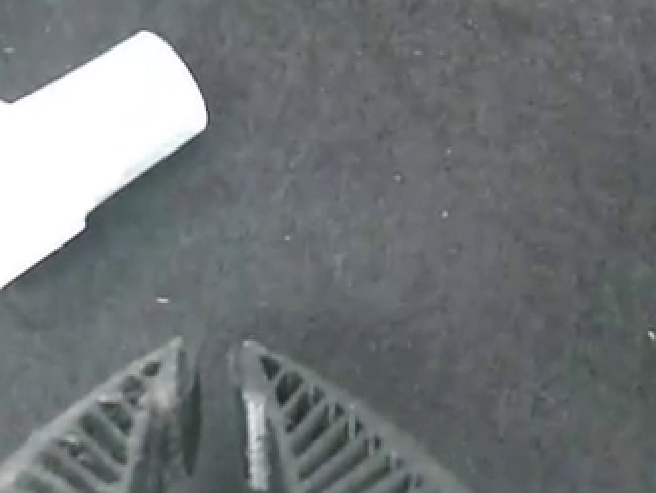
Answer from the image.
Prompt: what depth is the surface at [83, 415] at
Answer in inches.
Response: 4.3in

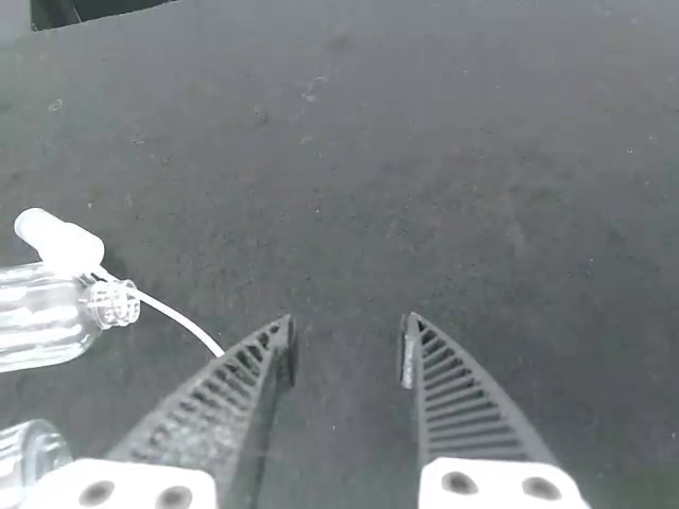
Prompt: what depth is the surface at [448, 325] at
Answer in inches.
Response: 7.9in

